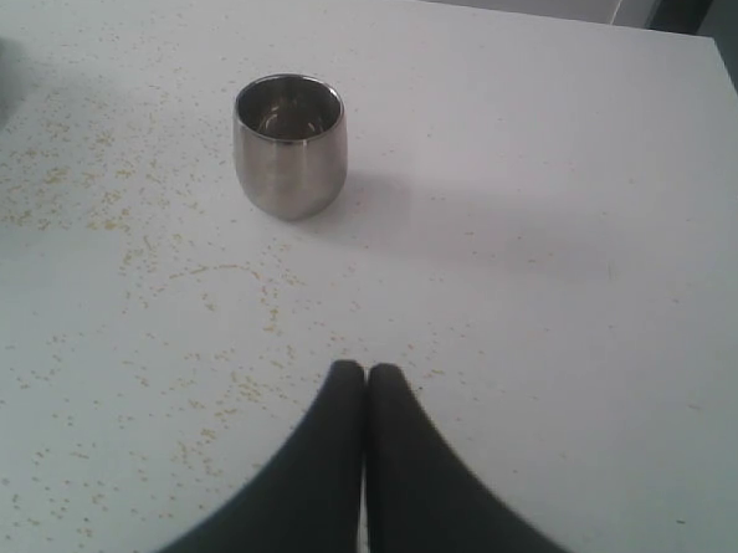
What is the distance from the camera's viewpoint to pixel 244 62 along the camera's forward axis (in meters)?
0.528

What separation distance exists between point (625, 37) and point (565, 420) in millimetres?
418

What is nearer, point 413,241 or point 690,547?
point 690,547

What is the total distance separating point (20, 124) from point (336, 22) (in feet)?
0.945

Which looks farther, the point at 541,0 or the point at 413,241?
the point at 541,0

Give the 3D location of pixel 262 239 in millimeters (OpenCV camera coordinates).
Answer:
(-71, -25, 408)

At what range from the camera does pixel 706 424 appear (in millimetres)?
347

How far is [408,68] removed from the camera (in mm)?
537

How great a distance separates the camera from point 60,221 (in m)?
0.407

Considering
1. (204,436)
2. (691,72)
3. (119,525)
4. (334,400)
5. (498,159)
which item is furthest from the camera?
(691,72)

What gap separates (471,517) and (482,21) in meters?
0.596

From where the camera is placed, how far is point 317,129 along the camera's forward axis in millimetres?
410

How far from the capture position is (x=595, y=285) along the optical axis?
0.401 metres

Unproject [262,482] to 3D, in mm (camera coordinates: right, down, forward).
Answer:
(-13, 25, 77)

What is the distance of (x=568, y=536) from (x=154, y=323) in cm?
25.1

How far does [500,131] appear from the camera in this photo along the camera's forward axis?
0.491 m

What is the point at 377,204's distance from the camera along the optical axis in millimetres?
434

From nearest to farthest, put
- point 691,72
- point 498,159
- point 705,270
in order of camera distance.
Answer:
point 705,270 → point 498,159 → point 691,72

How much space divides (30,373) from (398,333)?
0.206 meters

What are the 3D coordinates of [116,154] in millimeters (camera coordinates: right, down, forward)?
(-186, -90, 449)

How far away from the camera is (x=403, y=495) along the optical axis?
0.075m

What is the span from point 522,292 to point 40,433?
28.6 cm

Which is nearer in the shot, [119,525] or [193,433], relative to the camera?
[119,525]
